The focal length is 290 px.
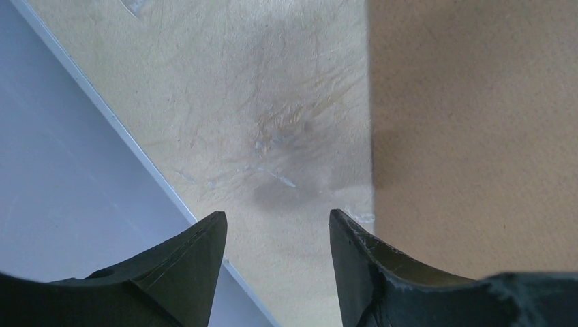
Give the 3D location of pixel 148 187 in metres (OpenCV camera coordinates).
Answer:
(-0.099, 0.014, 0.199)

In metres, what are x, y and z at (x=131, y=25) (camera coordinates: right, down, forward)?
(-0.078, -0.068, 0.141)

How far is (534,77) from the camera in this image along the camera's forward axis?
11.4cm

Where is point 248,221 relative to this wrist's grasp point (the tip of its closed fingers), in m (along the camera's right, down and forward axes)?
(-0.022, 0.012, 0.046)

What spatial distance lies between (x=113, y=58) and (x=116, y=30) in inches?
0.63

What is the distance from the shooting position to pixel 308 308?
0.227 meters

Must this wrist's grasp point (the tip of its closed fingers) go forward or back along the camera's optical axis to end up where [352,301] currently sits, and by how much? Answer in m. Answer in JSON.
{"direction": "back", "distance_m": 0.053}

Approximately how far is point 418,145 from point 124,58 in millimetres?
155

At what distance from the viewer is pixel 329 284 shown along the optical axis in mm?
207

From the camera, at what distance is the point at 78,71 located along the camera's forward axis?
16.3cm

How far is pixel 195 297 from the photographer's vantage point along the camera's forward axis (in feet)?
0.319

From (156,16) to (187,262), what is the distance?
11.4cm

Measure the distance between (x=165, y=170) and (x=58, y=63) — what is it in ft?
0.274

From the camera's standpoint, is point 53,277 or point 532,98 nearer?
point 532,98

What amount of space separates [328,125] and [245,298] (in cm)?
16.9

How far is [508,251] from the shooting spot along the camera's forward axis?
0.159 m

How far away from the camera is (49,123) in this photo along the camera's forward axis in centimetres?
18.4

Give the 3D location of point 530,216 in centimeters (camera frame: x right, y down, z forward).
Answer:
(11.9, 2.5, 14.5)

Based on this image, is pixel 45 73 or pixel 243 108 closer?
pixel 243 108

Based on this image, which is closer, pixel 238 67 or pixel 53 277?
pixel 238 67

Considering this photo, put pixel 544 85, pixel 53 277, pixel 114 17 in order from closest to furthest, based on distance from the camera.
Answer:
pixel 544 85 → pixel 114 17 → pixel 53 277

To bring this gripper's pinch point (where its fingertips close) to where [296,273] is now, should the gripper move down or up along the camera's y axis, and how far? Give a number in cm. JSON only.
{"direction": "down", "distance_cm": 5.2}

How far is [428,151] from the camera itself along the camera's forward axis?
140mm

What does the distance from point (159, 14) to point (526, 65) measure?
0.517ft

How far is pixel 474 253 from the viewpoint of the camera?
0.164 metres

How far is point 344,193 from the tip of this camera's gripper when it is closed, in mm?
41

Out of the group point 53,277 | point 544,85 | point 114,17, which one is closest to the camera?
point 544,85
